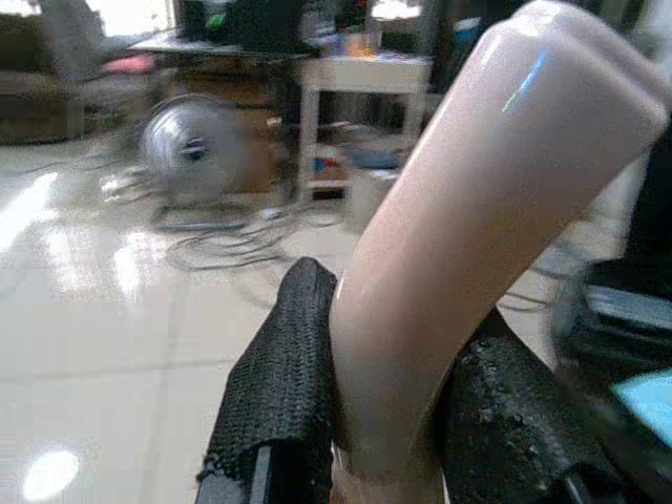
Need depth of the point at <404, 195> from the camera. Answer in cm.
6.4 centimetres

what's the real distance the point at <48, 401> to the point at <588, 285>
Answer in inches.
47.1 inches

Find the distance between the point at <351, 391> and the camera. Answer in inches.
2.7 inches

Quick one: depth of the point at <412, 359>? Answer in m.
0.063 metres

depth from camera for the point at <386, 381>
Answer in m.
0.066 metres

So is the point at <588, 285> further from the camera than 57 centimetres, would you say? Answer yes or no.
yes

